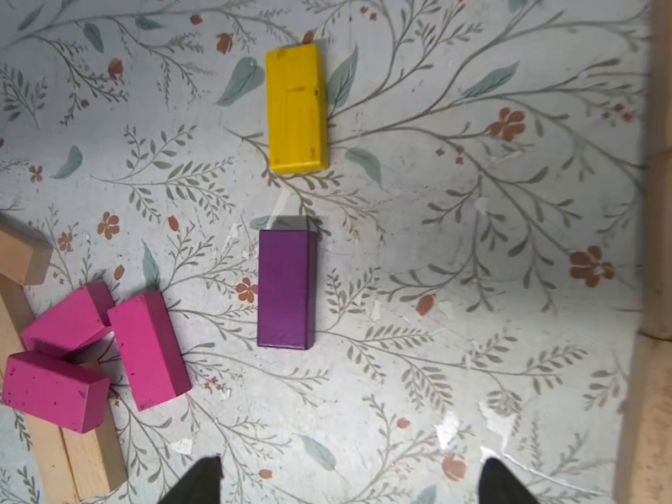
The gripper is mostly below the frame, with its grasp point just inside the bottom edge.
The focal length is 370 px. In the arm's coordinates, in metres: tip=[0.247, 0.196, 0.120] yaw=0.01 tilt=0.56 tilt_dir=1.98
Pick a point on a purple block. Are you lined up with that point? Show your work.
Purple block: at (286, 248)
Spot straight below the gripper: (402, 381)
Error right in the image: about -0.060 m
Error up in the image: about 0.066 m
Image right, in the arm's axes = (cos(yaw), sin(yaw)) = (cos(0.01), sin(0.01)) = (1.000, 0.010)
Image up, in the arm's axes = (-sin(yaw), cos(yaw)) = (-0.010, 1.000)
Move = error right * image right + error up * image up = -0.060 * (1.000, 0.010) + 0.066 * (-0.010, 1.000) = (-0.061, 0.065) m
Goal = tip + move = (0.247, 0.196) + (-0.061, 0.065) = (0.186, 0.261) m
Length of the move = sqrt((-0.061)^2 + 0.065^2) = 0.089 m
Lined up (within 0.02 m)? 0.089 >= 0.02, so no
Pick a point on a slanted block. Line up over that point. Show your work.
Slanted block: at (145, 338)
Spot straight below the gripper: (402, 381)
Error right in the image: about -0.148 m
Error up in the image: about 0.018 m
Image right, in the arm's axes = (cos(yaw), sin(yaw)) = (cos(0.01), sin(0.01)) = (1.000, 0.010)
Image up, in the arm's axes = (-sin(yaw), cos(yaw)) = (-0.010, 1.000)
Move = error right * image right + error up * image up = -0.148 * (1.000, 0.010) + 0.018 * (-0.010, 1.000) = (-0.148, 0.017) m
Goal = tip + move = (0.247, 0.196) + (-0.148, 0.017) = (0.099, 0.213) m
Length of the move = sqrt((-0.148)^2 + 0.017^2) = 0.149 m
Lined up before moving (within 0.02 m)? 0.149 >= 0.02, so no
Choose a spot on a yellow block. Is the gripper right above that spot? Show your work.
Yellow block: at (297, 64)
Spot straight below the gripper: (402, 381)
Error right in the image: about -0.053 m
Error up in the image: about 0.157 m
Image right, in the arm's axes = (cos(yaw), sin(yaw)) = (cos(0.01), sin(0.01)) = (1.000, 0.010)
Image up, in the arm's axes = (-sin(yaw), cos(yaw)) = (-0.010, 1.000)
Move = error right * image right + error up * image up = -0.053 * (1.000, 0.010) + 0.157 * (-0.010, 1.000) = (-0.055, 0.156) m
Goal = tip + move = (0.247, 0.196) + (-0.055, 0.156) = (0.192, 0.352) m
Length of the move = sqrt((-0.055)^2 + 0.156^2) = 0.165 m
Lined up (within 0.02 m)? 0.165 >= 0.02, so no
